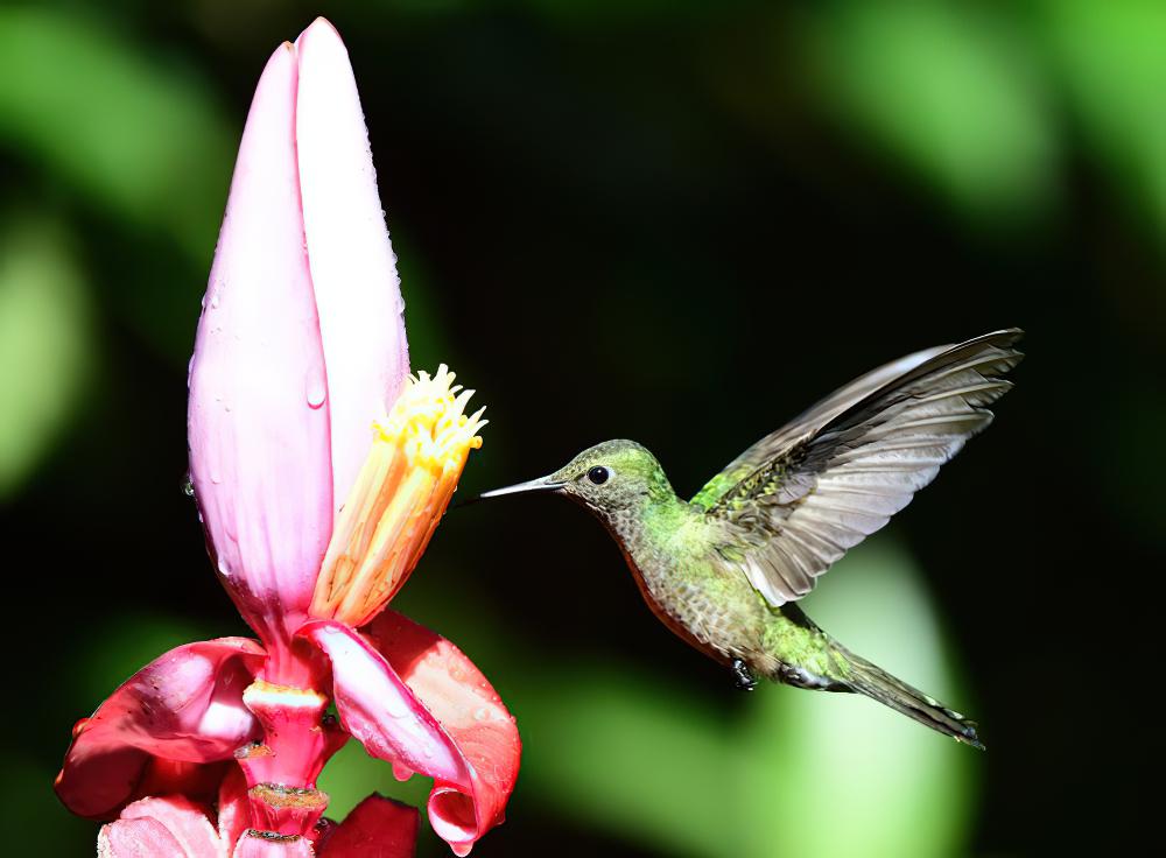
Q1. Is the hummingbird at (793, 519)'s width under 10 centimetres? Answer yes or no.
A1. Yes

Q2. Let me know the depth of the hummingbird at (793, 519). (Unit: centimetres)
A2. 45.1 centimetres

